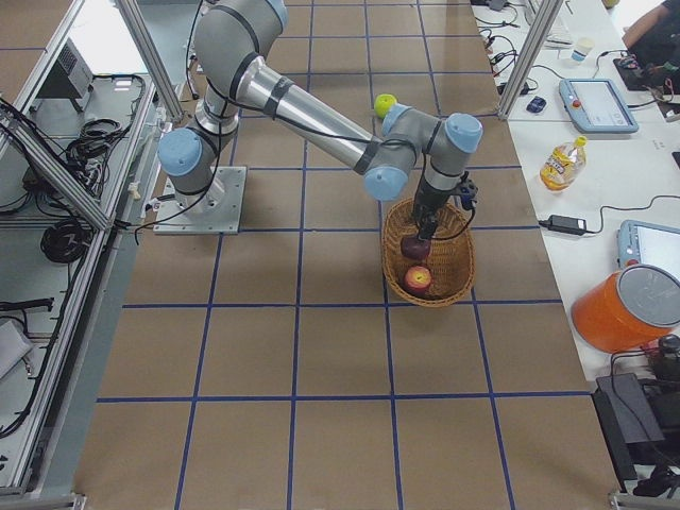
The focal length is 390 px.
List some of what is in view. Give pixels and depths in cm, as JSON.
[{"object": "orange bucket with lid", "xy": [631, 309], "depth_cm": 91.7}, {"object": "black cable bundle", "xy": [67, 240], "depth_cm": 198.5}, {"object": "white paper cup", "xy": [584, 46], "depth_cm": 163.8}, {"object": "aluminium frame post", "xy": [536, 47], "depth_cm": 117.2}, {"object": "dark blue pouch", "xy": [538, 104], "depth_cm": 151.9}, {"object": "orange juice bottle", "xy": [566, 160], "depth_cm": 125.9}]
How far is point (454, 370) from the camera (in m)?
0.975
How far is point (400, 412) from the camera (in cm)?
92.7
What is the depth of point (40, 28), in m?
1.634
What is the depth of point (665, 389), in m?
0.944
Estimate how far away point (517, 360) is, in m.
0.981
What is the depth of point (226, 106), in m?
0.990
